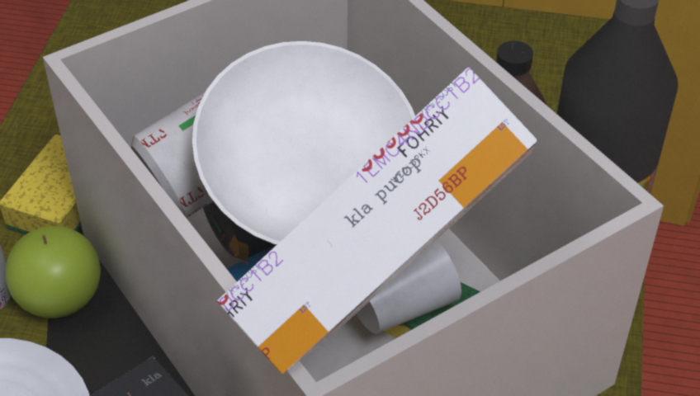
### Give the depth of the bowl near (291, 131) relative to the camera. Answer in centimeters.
98.6cm

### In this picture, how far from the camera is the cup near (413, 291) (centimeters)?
99.7cm

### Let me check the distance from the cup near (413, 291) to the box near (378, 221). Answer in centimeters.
27.9cm

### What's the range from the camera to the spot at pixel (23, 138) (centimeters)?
124.1cm

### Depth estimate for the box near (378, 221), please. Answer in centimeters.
72.8cm

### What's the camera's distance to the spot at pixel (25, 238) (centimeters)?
105.4cm

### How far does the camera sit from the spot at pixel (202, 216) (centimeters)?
116.3cm

